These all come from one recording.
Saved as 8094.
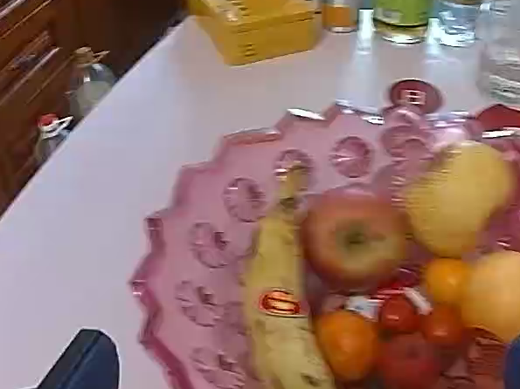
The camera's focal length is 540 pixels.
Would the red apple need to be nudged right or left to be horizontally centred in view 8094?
left
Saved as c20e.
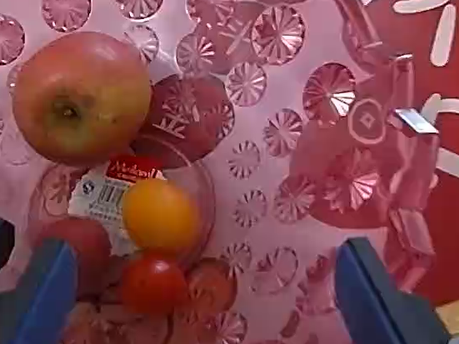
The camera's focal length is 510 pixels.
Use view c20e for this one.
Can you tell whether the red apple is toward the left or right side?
left
